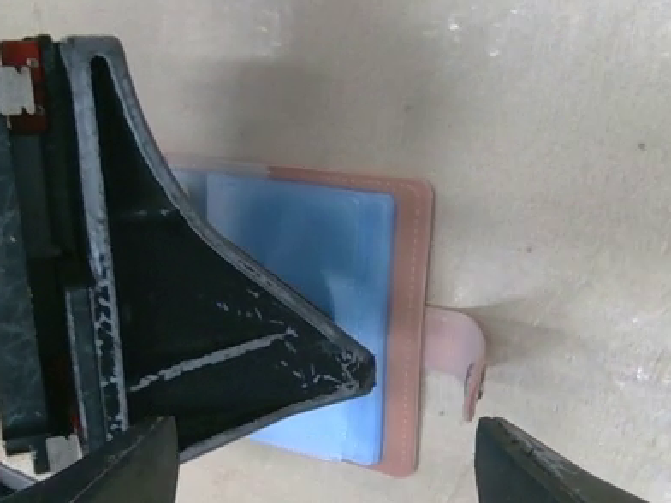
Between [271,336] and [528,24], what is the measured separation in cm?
11.1

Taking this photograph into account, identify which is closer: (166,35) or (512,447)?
(512,447)

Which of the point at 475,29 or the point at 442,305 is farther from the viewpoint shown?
the point at 442,305

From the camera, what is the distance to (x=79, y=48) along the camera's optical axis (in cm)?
14.9

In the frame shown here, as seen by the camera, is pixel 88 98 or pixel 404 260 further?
pixel 404 260

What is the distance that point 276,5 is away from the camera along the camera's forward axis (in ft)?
0.804

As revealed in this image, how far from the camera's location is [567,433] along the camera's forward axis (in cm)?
22.7

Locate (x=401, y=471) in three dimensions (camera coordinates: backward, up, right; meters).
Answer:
(-0.256, -0.077, 0.023)

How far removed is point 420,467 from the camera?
0.833 ft

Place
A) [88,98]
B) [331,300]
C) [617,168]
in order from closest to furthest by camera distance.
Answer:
[88,98]
[617,168]
[331,300]

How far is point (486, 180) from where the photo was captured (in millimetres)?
224

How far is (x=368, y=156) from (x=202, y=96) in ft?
0.218

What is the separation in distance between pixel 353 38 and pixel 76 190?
0.109 m

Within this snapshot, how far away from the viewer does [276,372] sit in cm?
20.0

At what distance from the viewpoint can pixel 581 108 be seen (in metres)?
0.208

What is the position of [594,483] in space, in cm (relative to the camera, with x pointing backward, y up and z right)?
(-10.3, -3.3, 3.7)

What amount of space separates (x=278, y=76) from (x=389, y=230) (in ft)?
0.206

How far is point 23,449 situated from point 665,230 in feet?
0.565

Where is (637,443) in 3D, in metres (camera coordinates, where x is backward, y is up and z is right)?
(-0.217, -0.057, 0.090)

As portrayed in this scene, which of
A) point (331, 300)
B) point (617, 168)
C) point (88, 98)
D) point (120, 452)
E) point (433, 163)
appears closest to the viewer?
point (120, 452)

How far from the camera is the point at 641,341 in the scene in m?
0.212

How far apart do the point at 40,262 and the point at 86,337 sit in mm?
20

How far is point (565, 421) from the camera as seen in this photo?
22.6 cm
